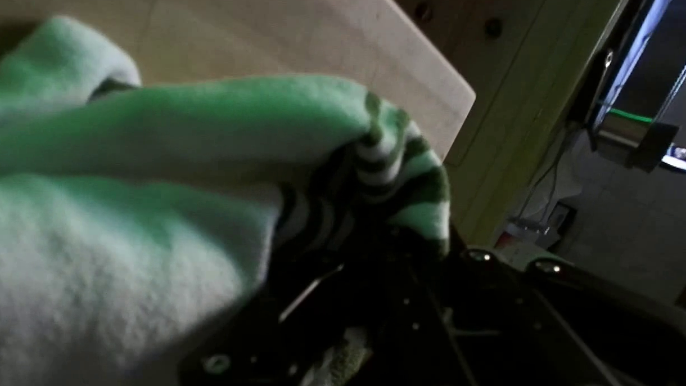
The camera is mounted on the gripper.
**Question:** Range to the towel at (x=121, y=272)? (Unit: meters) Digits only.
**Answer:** 0.084

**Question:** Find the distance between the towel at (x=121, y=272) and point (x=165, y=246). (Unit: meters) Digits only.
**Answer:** 0.011

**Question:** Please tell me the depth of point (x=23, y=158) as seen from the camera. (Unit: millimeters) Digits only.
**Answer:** 88

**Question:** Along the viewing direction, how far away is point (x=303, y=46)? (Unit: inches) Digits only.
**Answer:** 6.6

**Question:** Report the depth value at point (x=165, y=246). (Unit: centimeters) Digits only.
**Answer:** 9.2

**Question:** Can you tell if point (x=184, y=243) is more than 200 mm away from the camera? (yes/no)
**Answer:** No

